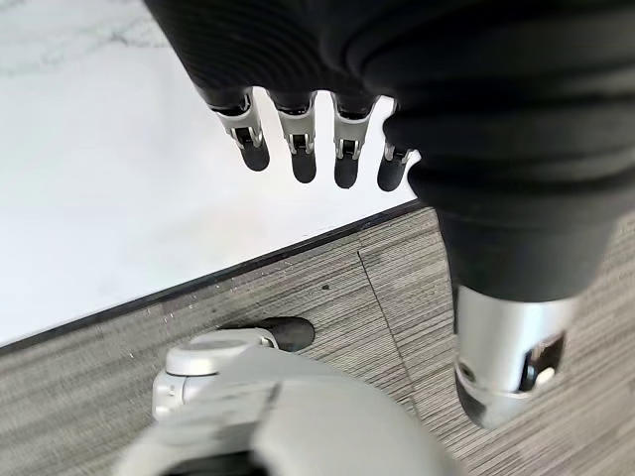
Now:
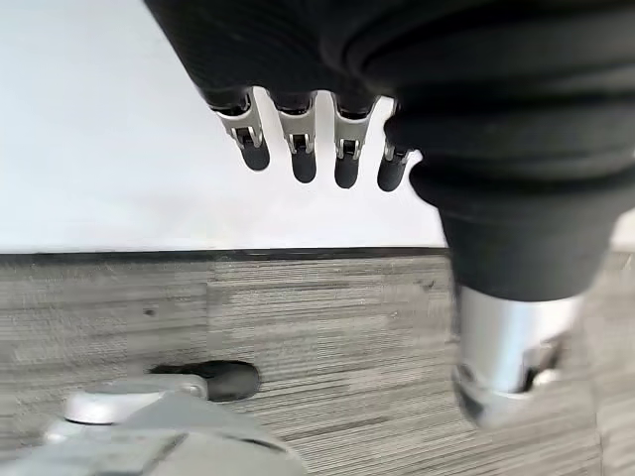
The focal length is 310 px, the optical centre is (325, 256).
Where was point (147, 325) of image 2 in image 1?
[328, 298]
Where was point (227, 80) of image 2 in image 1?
on the gripper
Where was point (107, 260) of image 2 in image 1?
[281, 256]
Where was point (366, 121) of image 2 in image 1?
on the gripper
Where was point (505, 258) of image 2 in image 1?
on the gripper
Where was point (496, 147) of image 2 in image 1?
on the gripper
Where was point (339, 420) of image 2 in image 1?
hidden
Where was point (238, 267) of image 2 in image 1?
[376, 231]
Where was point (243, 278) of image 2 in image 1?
[383, 238]
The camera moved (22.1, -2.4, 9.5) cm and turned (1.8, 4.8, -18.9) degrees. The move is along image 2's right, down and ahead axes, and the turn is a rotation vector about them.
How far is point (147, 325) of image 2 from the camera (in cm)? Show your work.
Same point in image 1: (328, 298)
Lens distortion: small
Without the rotation = (328, 298) rotated by (-1.8, -4.8, 18.9) degrees = (287, 302)
Parallax in x = 287 - 147 = 140 px
Pixels from centre = 287 - 325 = -38 px
Depth = (focal length * move right - pixels from centre * move ahead) / parallax = (310 * 22.1 - (-38) * 9.5) / 140 = (6851 - (-361)) / 140 = 7212 / 140 = 51.5 cm
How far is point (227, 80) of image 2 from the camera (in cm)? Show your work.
Same point in image 1: it moves with the camera, so can't triangulate
Depth ~ 7.7 cm
